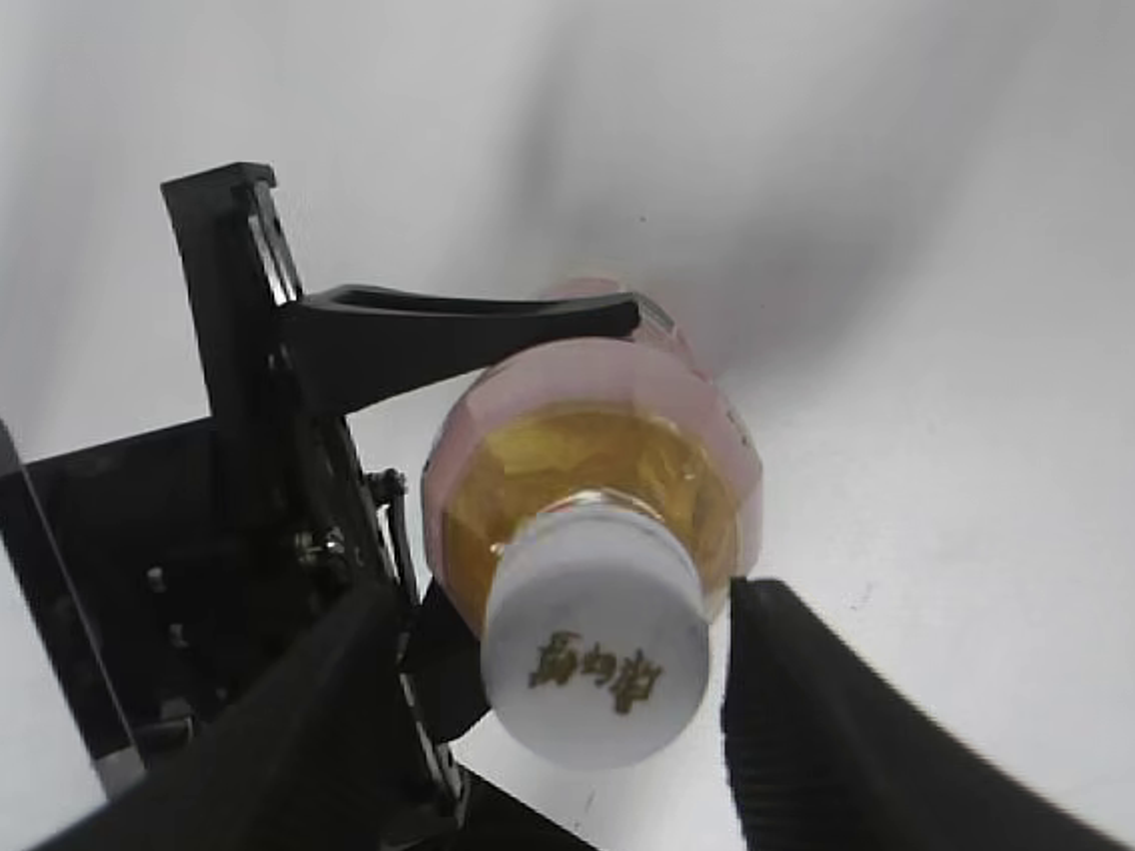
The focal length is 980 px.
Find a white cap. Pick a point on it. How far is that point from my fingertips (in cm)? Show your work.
Where the fingertips would meet: pixel (563, 650), depth ≈ 12.1 cm
White cap: pixel (597, 639), depth ≈ 11.2 cm
Ahead = object depth - fingertip depth = 11.2 - 12.1 = -0.9 cm
Right of the fingertips ≈ 0.4 cm
Down from the fingertips ≈ -0.3 cm
Distance = sqrt(ahead^2 + right^2 + down^2) = sqrt((-0.9)^2 + 0.4^2 + (-0.3)^2) = 1.0 cm
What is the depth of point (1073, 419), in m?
0.297
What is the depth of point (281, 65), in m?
0.374
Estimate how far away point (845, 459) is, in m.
0.322
